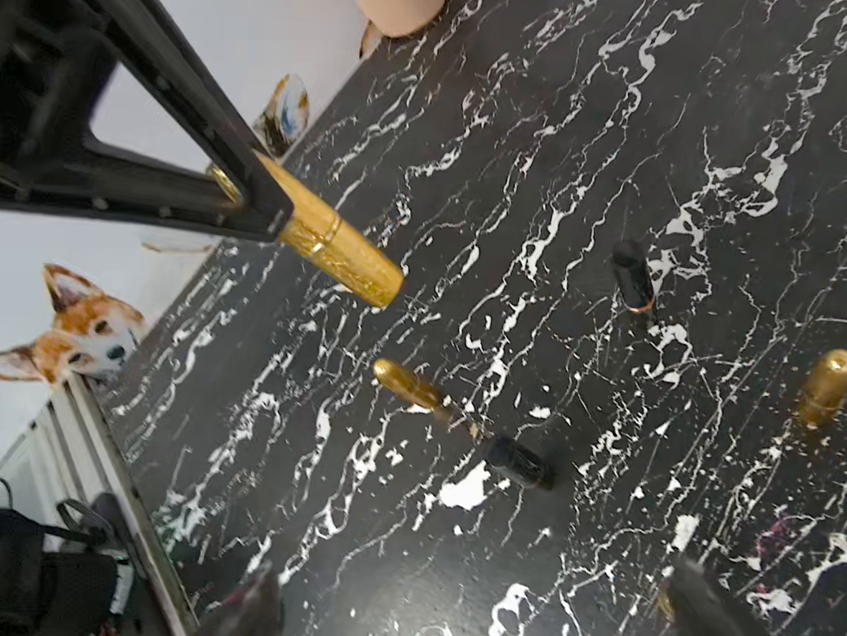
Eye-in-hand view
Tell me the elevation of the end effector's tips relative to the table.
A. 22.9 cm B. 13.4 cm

A

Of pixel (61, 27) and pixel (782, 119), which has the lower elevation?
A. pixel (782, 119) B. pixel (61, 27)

A

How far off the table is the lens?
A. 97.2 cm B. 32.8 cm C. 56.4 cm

B

